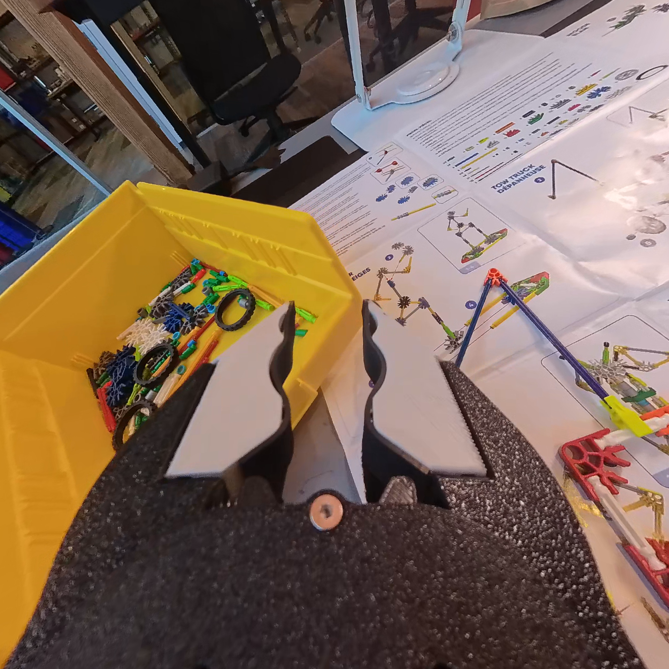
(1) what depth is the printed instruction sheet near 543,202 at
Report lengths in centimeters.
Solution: about 21.2cm
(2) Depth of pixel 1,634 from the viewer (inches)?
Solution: about 4.1in
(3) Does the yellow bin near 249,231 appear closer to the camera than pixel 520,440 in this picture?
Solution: no
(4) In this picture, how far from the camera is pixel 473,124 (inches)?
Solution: about 11.3in
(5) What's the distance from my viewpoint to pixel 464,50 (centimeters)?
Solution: about 36.7cm
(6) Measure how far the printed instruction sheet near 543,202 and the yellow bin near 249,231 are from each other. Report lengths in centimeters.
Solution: about 21.9cm
